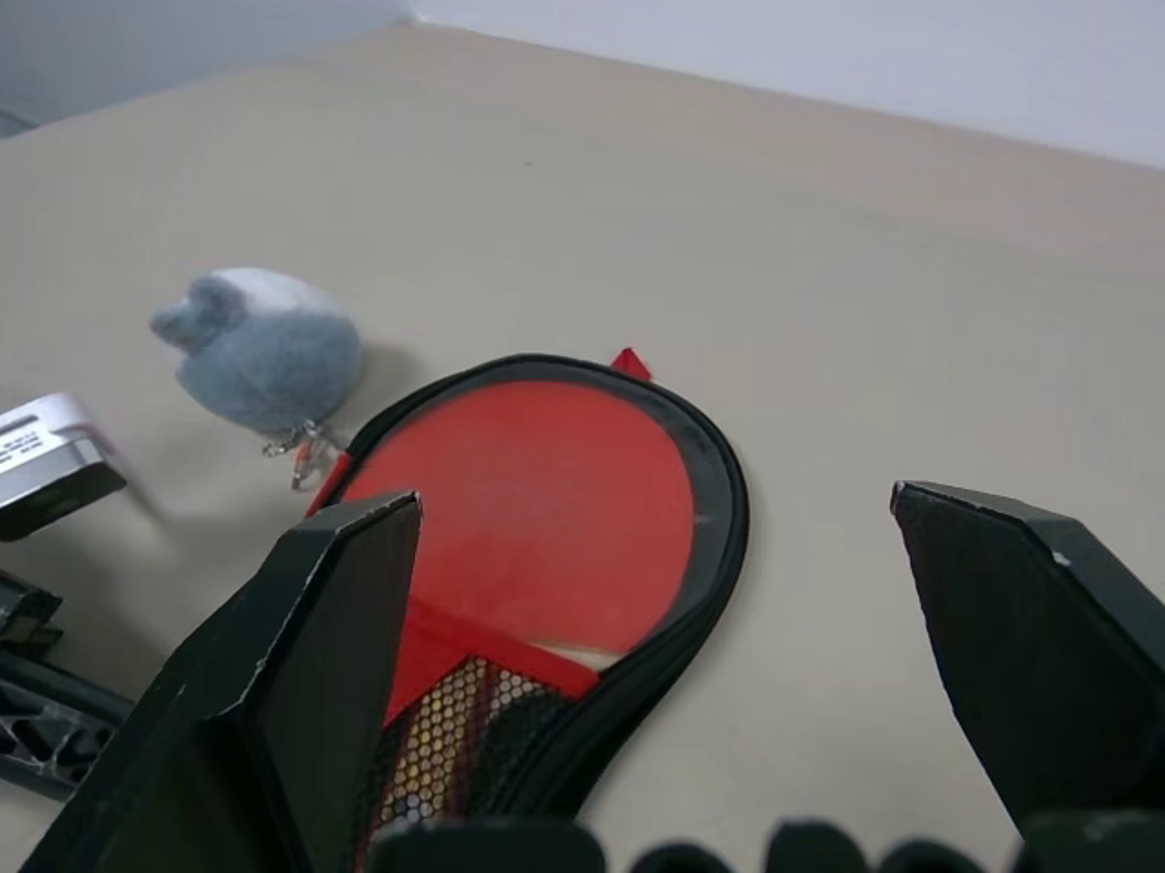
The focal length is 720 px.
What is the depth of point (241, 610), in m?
0.066
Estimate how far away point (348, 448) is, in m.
0.314
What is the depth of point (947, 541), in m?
0.089
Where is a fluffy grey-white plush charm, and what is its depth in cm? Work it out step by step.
Location: (268, 346)
Edge pixels: (201, 278), (324, 419)
Size in pixels = √((324 − 201)² + (419 − 278)²) = 187 px
Physical size ≈ 8.0 cm
Depth = focal length × physical size / size in pixels = 720 × 8.0 / 187 = 30.8 cm
